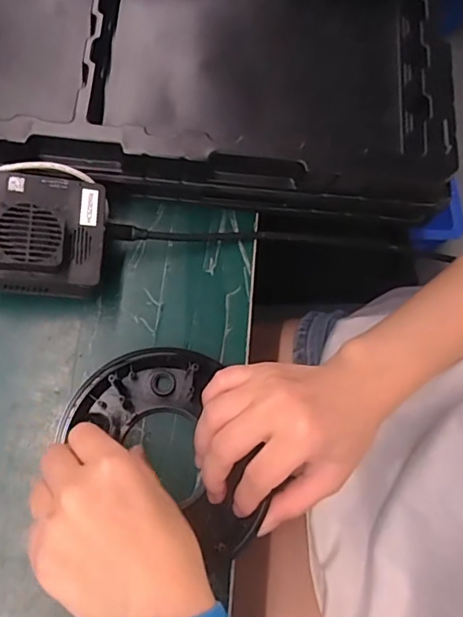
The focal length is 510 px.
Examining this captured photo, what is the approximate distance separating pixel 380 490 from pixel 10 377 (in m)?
0.30

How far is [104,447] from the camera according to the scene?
249mm

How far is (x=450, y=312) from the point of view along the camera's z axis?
1.169ft

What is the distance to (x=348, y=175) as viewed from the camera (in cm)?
34.0

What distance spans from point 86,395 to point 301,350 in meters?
0.27

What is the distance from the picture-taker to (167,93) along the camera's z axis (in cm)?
34.7

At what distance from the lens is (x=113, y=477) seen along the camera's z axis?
23.8 centimetres

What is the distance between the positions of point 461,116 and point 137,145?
51.83 inches

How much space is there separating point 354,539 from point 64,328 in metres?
0.30

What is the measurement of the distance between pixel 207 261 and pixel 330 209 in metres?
0.10

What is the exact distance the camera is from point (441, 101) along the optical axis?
1.181ft

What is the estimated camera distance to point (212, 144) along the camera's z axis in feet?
1.07

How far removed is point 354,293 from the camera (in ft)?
2.79

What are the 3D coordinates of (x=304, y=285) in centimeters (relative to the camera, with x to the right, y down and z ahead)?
(10.5, -4.4, 83.6)

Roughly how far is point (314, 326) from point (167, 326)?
24.0 centimetres

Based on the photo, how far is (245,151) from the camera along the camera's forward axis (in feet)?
1.08

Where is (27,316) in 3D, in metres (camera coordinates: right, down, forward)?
(-0.142, 0.004, 0.331)

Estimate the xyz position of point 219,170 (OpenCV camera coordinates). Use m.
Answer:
(-0.012, -0.096, 0.342)
